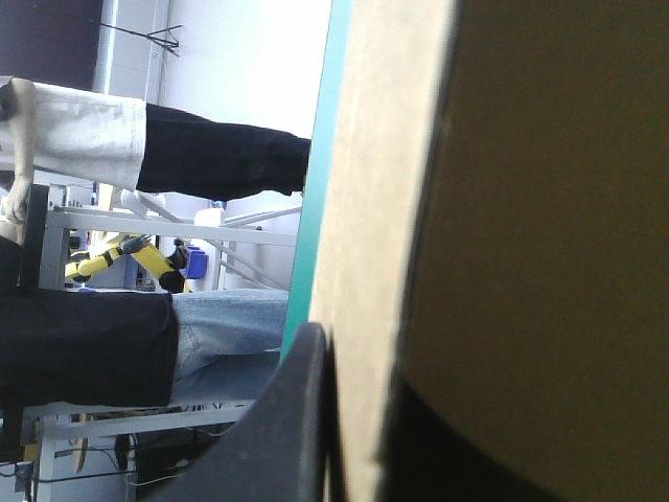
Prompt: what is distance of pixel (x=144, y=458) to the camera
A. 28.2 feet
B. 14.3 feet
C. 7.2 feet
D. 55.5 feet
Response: C

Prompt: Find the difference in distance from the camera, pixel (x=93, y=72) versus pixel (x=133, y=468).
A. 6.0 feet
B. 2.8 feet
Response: A

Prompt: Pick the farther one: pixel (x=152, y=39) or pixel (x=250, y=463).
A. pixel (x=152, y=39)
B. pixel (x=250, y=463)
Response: A

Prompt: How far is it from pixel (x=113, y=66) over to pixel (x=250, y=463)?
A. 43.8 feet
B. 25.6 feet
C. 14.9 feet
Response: C

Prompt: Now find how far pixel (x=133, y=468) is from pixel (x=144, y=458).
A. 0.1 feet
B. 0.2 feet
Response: B

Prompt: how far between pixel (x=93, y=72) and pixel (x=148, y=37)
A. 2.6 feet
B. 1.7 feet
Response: B

